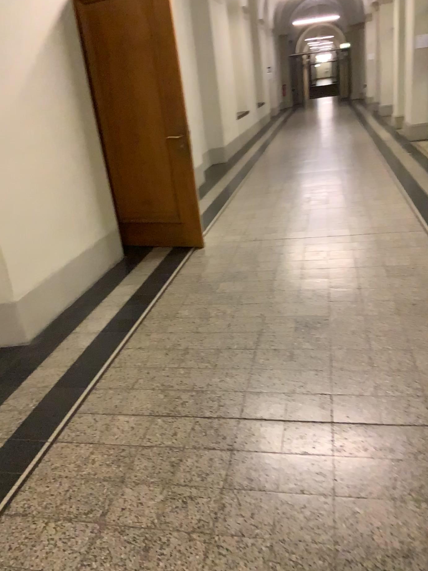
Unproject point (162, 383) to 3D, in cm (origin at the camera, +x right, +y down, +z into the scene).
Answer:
(-27, 50, 255)

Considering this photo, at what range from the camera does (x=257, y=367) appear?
8.50ft

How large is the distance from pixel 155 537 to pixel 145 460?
387 millimetres

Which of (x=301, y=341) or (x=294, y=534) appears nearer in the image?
(x=294, y=534)

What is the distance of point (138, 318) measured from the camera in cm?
330

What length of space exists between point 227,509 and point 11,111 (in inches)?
104

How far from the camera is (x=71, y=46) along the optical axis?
389 cm

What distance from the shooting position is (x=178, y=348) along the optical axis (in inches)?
113

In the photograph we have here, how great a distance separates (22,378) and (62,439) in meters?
0.68

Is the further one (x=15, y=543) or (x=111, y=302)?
(x=111, y=302)

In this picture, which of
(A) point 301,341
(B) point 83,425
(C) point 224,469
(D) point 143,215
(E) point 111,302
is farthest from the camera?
(D) point 143,215

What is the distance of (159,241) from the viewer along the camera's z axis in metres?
4.77

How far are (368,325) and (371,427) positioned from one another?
913 mm

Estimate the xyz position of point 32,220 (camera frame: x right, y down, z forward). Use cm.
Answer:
(-121, -43, 327)

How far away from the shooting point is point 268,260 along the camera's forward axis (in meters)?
4.05

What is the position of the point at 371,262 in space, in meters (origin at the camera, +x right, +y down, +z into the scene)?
(1.19, -0.17, 3.74)

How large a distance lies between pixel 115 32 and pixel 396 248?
2.94 meters

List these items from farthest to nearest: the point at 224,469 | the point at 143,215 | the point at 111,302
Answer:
1. the point at 143,215
2. the point at 111,302
3. the point at 224,469

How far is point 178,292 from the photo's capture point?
364 cm

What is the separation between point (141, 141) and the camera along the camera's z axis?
174 inches

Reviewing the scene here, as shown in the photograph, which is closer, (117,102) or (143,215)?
(117,102)

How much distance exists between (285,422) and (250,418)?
0.52 feet

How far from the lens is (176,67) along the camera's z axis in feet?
13.5
